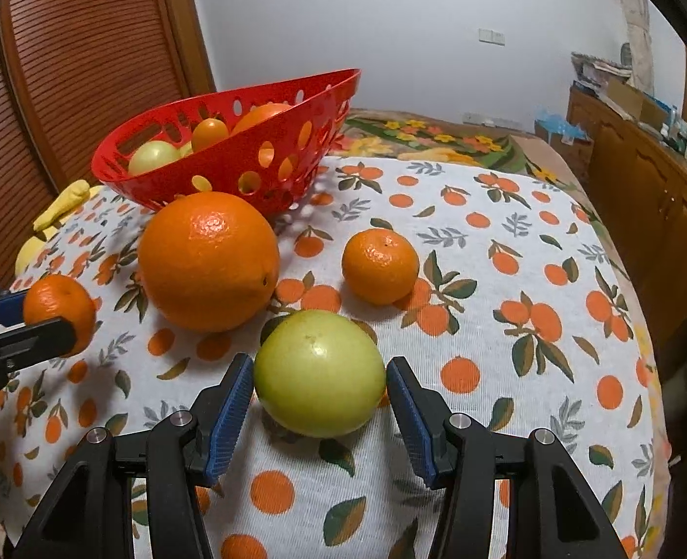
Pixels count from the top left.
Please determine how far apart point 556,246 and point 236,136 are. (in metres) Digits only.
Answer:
0.236
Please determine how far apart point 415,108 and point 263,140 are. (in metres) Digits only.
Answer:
2.042
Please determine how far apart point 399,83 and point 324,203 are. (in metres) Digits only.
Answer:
1.924
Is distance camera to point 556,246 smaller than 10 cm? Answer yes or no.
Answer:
no
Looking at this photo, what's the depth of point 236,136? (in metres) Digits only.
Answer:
0.137
